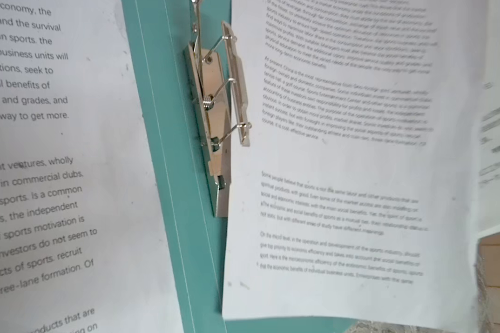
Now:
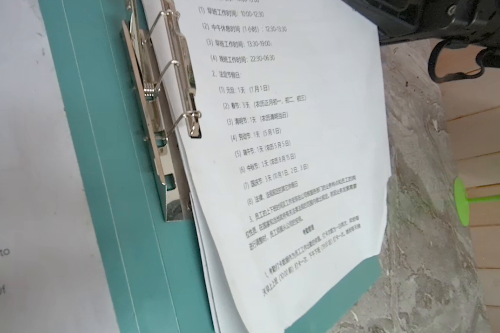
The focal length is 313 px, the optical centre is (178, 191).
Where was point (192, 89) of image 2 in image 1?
[245, 104]
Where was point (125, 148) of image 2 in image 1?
[185, 151]
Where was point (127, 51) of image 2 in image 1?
[189, 68]
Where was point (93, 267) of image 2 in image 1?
[159, 250]
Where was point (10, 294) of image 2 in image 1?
[97, 266]
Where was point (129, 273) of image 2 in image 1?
[185, 258]
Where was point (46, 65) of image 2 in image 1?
[128, 77]
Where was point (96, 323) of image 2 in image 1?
[160, 298]
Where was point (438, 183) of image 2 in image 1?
hidden
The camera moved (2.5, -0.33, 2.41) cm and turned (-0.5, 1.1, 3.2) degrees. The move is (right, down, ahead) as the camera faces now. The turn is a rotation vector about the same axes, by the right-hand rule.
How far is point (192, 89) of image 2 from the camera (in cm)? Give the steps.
Same point in image 1: (245, 104)
Lens distortion: small, but non-square pixels can throw off triangulation
Depth by eye ≈ 15.7 cm
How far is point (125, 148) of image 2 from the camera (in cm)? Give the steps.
Same point in image 1: (185, 151)
Lens distortion: small
Without the rotation = (185, 151) rotated by (0.5, -1.1, -3.2) degrees = (177, 148)
Parallax in x = 177 - 125 = 52 px
Pixels from centre = 177 - 178 = -1 px
Depth = (focal length * move right - pixels from centre * move ahead) / parallax = (313 * 2.5 - (-1) * 2.41) / 52 = (782.5 - (-2.41)) / 52 = 784.91 / 52 = 15.1 cm
